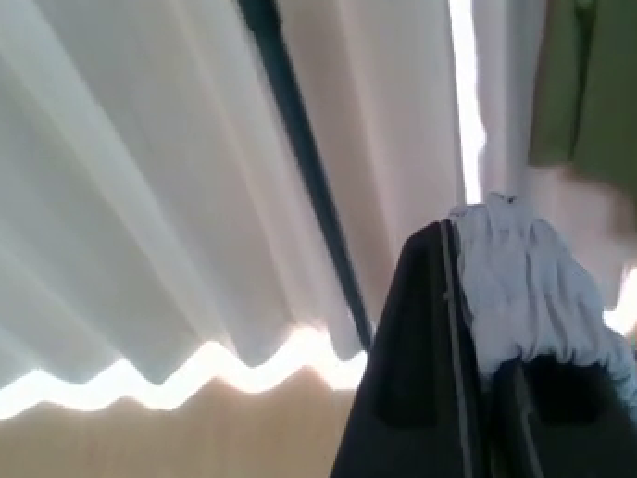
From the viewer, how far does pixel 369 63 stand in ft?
2.293

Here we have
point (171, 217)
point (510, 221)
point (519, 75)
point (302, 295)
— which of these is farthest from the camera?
point (302, 295)

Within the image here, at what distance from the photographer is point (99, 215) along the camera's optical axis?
0.906 m

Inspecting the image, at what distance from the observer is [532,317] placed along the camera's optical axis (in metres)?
0.083

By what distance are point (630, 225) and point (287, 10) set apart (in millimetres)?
579

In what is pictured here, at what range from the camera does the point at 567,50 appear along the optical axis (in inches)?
24.46

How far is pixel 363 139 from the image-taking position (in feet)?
2.599

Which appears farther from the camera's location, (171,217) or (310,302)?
(310,302)

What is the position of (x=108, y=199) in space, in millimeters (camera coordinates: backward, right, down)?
(-876, -279, -53)

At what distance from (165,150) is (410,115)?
294 mm

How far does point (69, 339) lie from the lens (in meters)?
1.073

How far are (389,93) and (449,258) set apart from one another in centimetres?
64.4

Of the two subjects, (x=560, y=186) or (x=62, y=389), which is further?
(x=62, y=389)

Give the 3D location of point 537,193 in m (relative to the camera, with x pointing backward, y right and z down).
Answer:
(-0.822, 0.306, -0.065)

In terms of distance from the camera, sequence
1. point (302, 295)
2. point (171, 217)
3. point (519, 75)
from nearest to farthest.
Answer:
point (519, 75) < point (171, 217) < point (302, 295)

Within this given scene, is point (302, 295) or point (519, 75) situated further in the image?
point (302, 295)

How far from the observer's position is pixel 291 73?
48.6cm

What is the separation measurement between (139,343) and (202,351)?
0.125 m

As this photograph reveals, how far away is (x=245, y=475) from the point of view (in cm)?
103.0

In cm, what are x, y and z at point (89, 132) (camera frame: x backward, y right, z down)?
(-75.1, -25.8, -12.1)

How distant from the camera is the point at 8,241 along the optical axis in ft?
2.872

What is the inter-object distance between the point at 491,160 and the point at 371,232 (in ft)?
0.770

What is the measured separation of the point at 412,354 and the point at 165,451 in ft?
3.642
